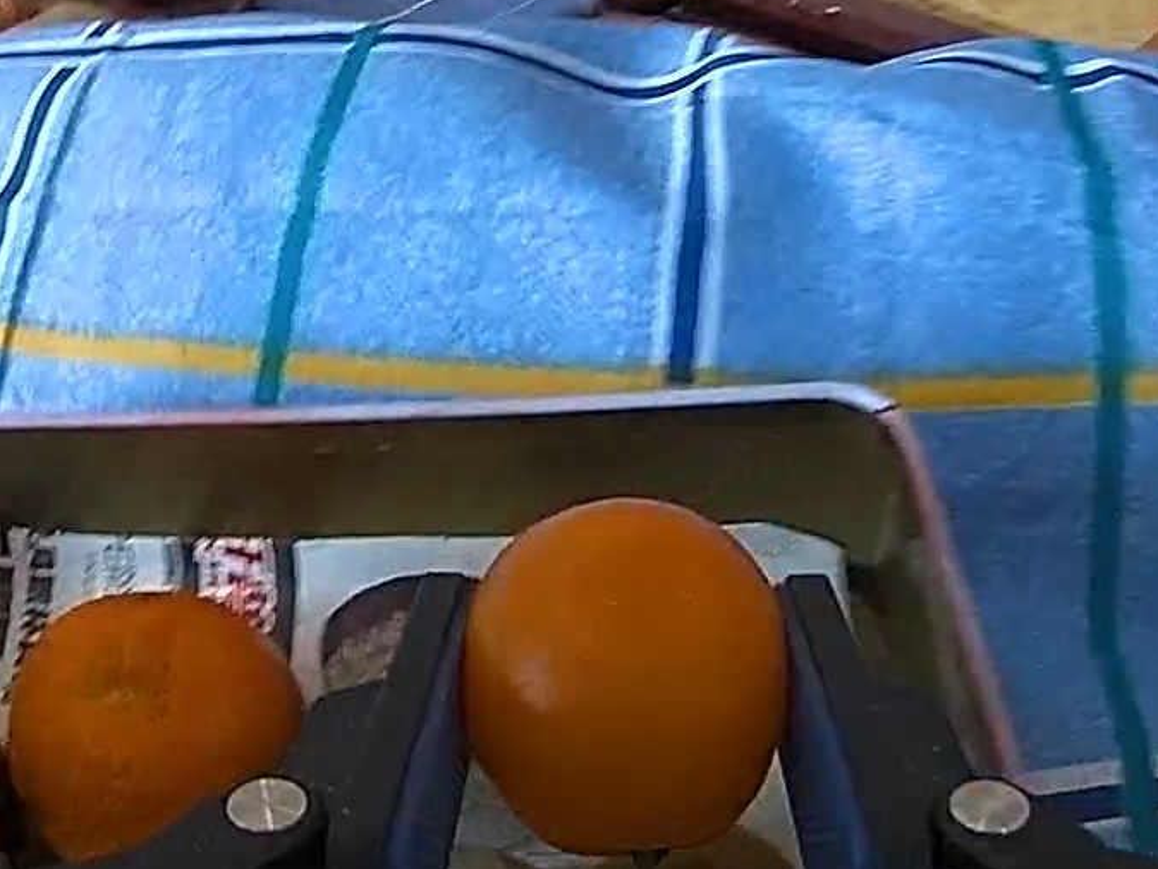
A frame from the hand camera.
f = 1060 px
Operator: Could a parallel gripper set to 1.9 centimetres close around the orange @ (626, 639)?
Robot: No
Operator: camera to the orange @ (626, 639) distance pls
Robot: 9.9 centimetres
